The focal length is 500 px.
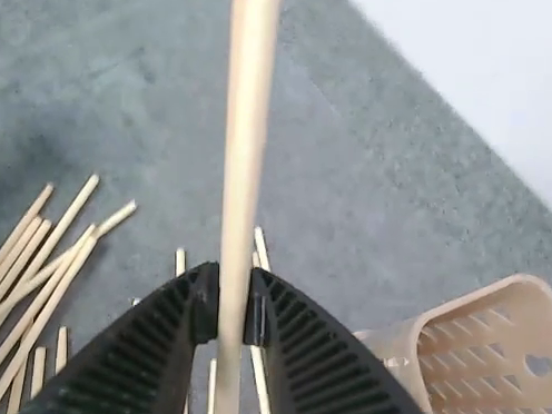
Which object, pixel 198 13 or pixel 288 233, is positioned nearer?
pixel 288 233

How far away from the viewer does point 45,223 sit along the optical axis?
322 millimetres

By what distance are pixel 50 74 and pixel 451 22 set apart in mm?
312

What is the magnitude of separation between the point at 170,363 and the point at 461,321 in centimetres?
20.3

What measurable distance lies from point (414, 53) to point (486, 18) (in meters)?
0.075

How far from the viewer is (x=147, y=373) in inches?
3.64

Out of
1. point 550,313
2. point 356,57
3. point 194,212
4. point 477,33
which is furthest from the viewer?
point 356,57

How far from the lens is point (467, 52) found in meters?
0.410

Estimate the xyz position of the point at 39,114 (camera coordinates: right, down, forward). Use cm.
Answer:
(-16.6, -6.5, 35.0)

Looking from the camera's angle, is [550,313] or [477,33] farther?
[477,33]

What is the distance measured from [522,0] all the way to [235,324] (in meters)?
0.342

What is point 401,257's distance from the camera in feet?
1.251

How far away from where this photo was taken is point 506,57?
38.8 cm

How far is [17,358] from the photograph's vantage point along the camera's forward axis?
29.0cm

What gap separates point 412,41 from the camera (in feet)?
1.449

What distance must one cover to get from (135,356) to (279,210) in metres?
0.278

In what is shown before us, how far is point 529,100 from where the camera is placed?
1.300 ft

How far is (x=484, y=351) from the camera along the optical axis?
25.4cm

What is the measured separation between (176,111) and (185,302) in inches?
11.22

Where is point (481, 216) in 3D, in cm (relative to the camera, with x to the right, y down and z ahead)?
(16.8, 0.8, 41.4)

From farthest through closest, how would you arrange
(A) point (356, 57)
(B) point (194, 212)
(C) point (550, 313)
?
(A) point (356, 57) > (B) point (194, 212) > (C) point (550, 313)

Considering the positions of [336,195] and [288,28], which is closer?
[336,195]

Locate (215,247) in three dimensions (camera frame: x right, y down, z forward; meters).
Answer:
(-0.042, 0.028, 0.348)
